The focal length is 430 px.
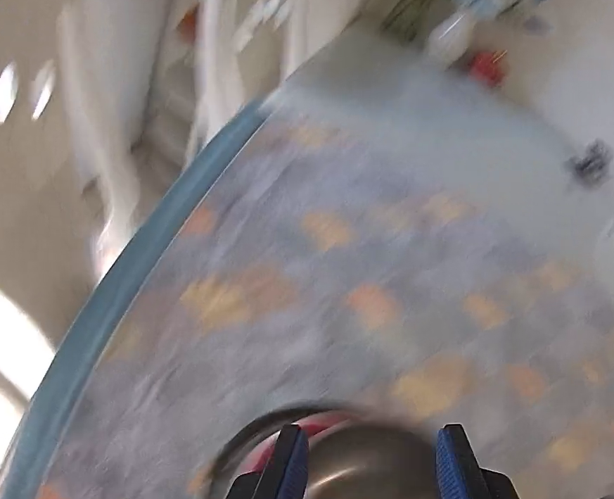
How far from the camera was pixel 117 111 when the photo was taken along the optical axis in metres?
1.263

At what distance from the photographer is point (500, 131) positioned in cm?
82.7

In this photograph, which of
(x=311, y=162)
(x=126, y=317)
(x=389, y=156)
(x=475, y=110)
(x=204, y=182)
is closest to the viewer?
(x=126, y=317)

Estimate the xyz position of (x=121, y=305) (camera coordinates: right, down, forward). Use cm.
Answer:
(-14.4, 3.8, 31.0)

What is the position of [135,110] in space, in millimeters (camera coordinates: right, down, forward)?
(-595, -490, 1360)

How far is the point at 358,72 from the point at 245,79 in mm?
199

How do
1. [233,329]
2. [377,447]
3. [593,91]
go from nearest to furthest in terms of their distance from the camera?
[377,447]
[233,329]
[593,91]

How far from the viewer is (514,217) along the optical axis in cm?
61.4

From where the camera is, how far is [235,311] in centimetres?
34.3

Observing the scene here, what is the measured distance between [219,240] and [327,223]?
117mm

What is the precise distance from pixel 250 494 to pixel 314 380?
0.813 feet

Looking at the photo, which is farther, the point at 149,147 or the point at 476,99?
the point at 149,147

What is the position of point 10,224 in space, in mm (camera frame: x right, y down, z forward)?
(-334, -43, 404)

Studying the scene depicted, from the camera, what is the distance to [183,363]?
0.987 feet

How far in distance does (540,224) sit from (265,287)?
1.651 ft

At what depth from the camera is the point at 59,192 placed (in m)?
0.480

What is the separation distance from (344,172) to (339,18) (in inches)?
22.57

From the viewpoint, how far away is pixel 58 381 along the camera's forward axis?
0.257 metres

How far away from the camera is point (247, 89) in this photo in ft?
2.338

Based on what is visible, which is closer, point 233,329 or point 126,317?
point 126,317

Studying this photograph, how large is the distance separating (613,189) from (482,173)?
0.744 meters

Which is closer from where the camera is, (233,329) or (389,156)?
(233,329)

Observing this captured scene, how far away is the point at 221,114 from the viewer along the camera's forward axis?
641 mm
